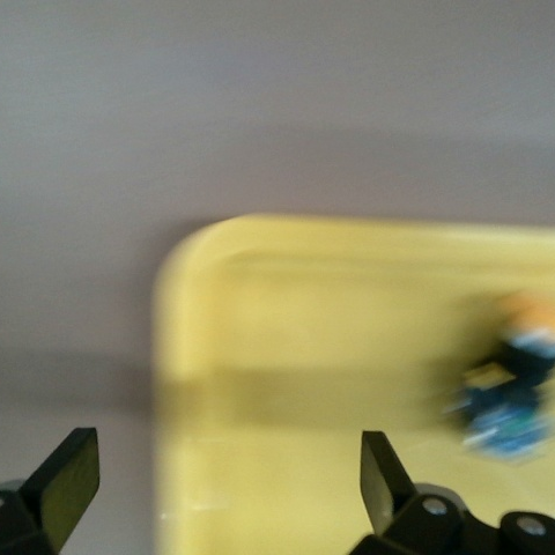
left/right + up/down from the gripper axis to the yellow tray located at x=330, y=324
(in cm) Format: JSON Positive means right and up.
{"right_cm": 4.5, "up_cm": 2.9}
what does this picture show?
A motion-blurred wrist camera view of a yellow tray holding a small colourful object, with black gripper fingers at the bottom.
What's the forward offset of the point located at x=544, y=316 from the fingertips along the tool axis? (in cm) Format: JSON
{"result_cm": 5.9}
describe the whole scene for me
A yellow tray with rounded corners sits on a plain grey surface, running off the right and bottom of the frame. A blurry multicoloured object with orange, black and blue parts is in the tray near the right edge. Two black gripper fingers poke in from the bottom.
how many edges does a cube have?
A cube has 12 edges.
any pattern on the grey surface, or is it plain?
plain, just soft shadows
